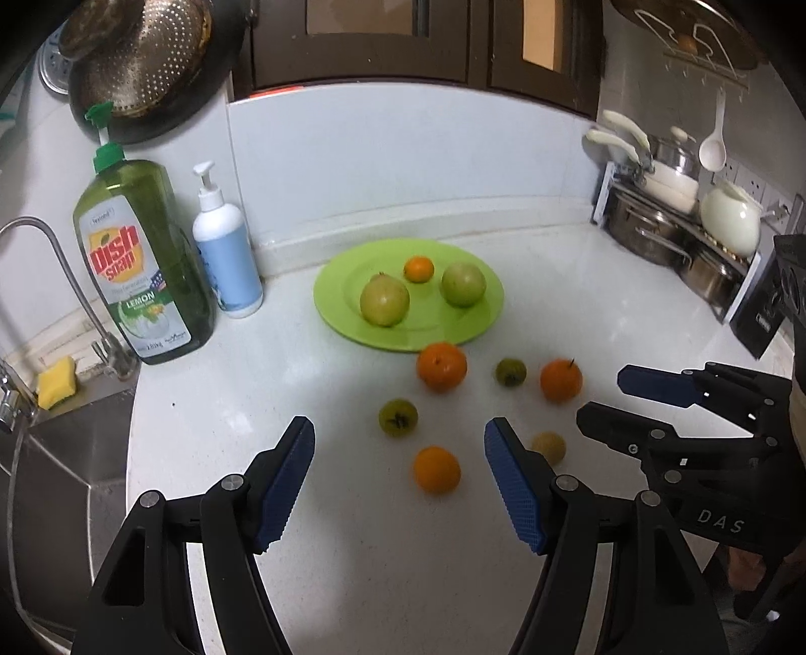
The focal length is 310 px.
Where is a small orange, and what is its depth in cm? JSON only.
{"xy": [418, 268], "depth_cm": 36.2}
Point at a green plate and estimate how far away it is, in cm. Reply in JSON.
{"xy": [484, 313], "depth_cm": 32.3}
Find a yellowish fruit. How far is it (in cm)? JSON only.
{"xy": [549, 447], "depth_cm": 20.4}
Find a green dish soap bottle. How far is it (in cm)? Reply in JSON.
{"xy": [141, 262], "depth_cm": 20.6}
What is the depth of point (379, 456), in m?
0.224
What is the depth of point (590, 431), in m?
0.128
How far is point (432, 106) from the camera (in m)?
0.336
